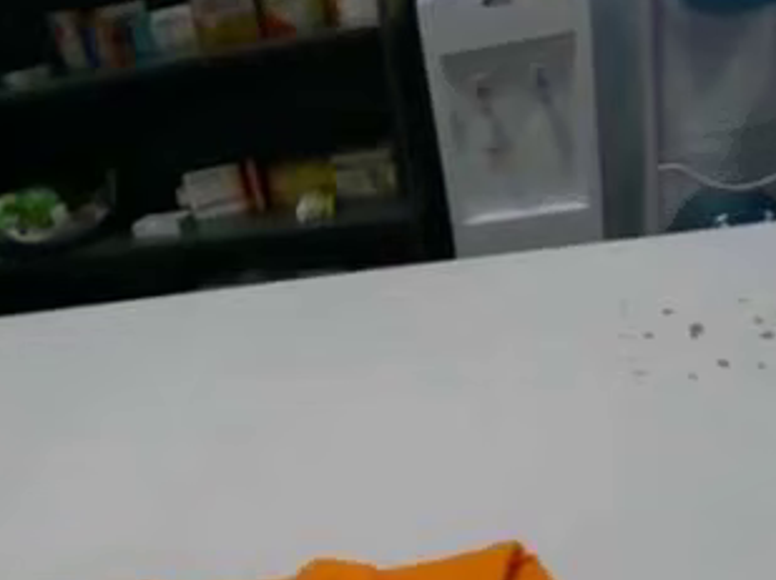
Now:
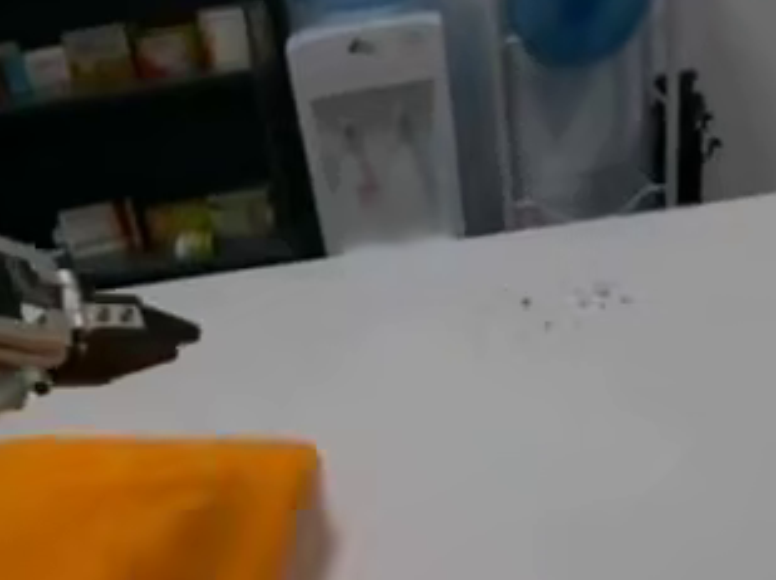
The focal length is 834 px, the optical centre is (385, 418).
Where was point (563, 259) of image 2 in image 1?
[731, 271]
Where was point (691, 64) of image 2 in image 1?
out of view
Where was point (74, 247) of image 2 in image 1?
[197, 208]
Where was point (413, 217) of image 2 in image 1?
[545, 182]
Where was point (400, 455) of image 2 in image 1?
[538, 528]
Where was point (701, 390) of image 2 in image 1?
out of view
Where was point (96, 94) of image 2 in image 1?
[221, 52]
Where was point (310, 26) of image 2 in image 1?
out of view
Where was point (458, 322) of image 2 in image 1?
[605, 350]
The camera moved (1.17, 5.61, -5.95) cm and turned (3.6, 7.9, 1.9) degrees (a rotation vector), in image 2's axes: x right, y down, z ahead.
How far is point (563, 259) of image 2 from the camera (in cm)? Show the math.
Match in image 1: (731, 271)
Lens distortion: small
Without the rotation = (731, 271) rotated by (-3.6, -7.9, -1.9) degrees = (596, 321)
Parallax in y = 321 − 259 = 62 px
Pixels from centre = 321 − 418 = -97 px
Depth = (focal length × move down − pixels from centre × move ahead) / parallax = (834 × 5.61 − (-97) × (-5.95)) / 62 = (4678.74 − 577.15) / 62 = 4101.59 / 62 = 66.2 cm
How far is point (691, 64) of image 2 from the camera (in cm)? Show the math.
Match in image 1: out of view, so can't triangulate
Depth ≈ 185.5 cm
